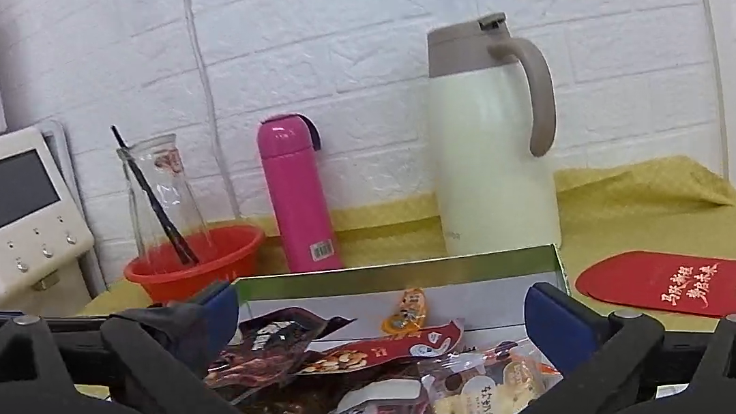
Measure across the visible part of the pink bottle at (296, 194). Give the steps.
Physical span ≈ 6.2 cm
Edge pixels: (270, 199), (321, 190)
Apparent span = √((321 − 270)² + (199 − 190)²) = 52 px
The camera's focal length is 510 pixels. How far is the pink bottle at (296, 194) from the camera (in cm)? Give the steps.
Distance = focal length × physical span / apparent span = 510 × 6.2 / 52 = 60.8 cm
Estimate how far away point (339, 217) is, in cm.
66.4
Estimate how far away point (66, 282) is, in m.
0.702
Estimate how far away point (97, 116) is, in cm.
71.5
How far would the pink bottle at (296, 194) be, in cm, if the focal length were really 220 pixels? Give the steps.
Distance = focal length × physical span / apparent span = 220 × 6.2 / 52 = 26.2 cm
